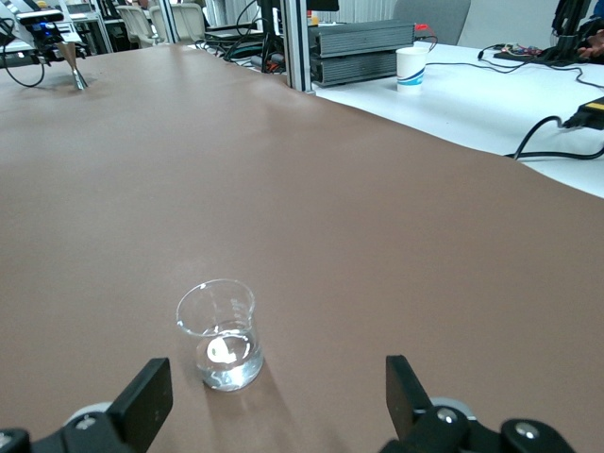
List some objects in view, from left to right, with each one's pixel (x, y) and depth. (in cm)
1. clear glass cup: [215, 318], 25.8 cm
2. white paper cup: [411, 61], 77.2 cm

